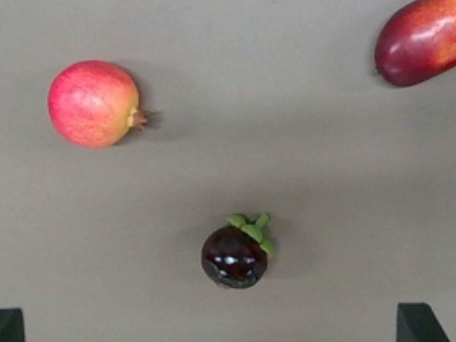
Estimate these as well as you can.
The true width of the red fruit seen at column 95, row 98 is 0.076 m.
Seen from the camera, the red fruit seen at column 95, row 98 lies at a depth of 0.531 m.
